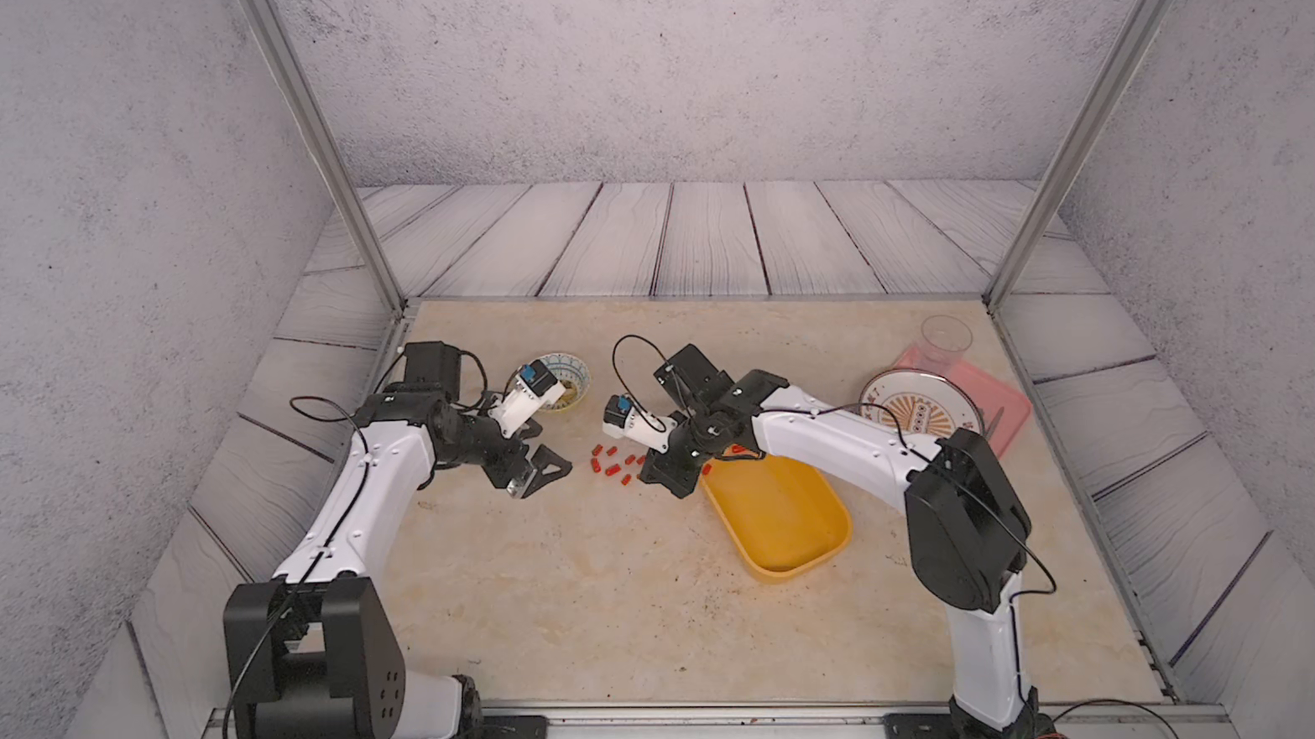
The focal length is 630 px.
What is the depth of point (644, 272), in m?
1.226
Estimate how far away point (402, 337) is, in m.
1.214
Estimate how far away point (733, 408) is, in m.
0.661
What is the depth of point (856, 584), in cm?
88.2
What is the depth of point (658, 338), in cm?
118.7
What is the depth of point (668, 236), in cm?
116.3
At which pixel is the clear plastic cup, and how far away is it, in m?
(947, 340), 1.103 m
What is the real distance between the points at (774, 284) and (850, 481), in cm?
70.5
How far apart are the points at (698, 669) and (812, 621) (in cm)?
16.7
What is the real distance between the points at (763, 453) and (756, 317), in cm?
58.0
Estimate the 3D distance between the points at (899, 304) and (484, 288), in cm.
81.8
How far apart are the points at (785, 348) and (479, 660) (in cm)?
70.3
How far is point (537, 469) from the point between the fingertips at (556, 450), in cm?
9.8
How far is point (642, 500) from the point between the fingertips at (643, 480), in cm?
10.0
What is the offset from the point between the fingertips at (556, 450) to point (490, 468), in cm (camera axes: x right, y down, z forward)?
-6.6, 0.8, -7.9
